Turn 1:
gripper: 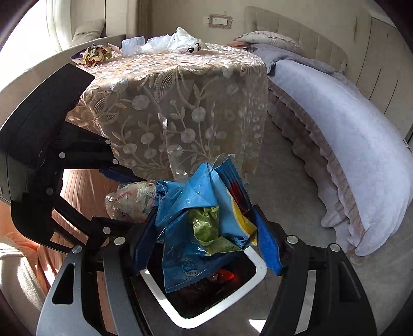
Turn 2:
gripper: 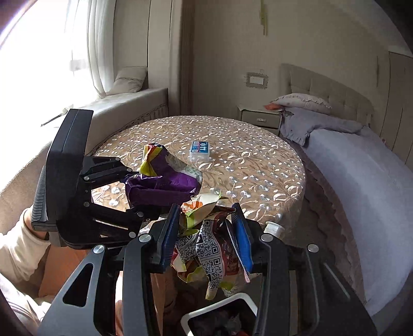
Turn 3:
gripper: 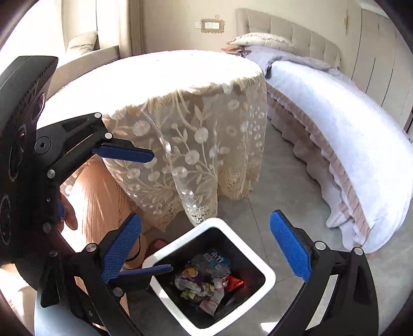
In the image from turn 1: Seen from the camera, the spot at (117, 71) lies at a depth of 200mm.
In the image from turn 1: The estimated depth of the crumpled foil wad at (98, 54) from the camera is 264mm.
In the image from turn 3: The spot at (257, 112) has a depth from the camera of 393mm.
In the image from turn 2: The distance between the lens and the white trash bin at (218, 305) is 314mm.
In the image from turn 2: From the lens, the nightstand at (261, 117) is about 1585mm away.
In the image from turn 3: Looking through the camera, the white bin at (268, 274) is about 248mm away.
